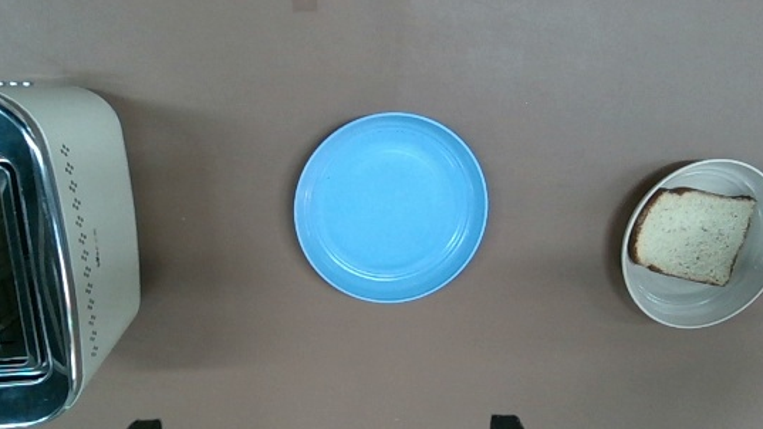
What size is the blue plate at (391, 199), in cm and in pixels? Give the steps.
Real span ≈ 19.9 cm
Edge pixels: (294, 207), (486, 207)
Apparent span = 486 - 294 = 192 px
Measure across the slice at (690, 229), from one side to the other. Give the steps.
Real span ≈ 10.1 cm
Edge pixels: (680, 278), (699, 190)
Apparent span = sqrt((699 - 680)^2 + (278 - 190)^2) = 90 px
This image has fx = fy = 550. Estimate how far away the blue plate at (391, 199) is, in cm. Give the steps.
Distance = focal length * real span / apparent span = 550 * 19.9 / 192 = 57.0 cm
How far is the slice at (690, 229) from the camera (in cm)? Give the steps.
Distance = focal length * real span / apparent span = 550 * 10.1 / 90 = 61.7 cm
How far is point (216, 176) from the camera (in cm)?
55.5
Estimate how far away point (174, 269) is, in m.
0.572
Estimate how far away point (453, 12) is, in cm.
54.3
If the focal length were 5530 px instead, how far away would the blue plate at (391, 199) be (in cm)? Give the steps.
Distance = focal length * real span / apparent span = 5530 * 19.9 / 192 = 573.2 cm
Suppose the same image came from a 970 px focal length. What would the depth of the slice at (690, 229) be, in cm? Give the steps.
Distance = focal length * real span / apparent span = 970 * 10.1 / 90 = 108.9 cm
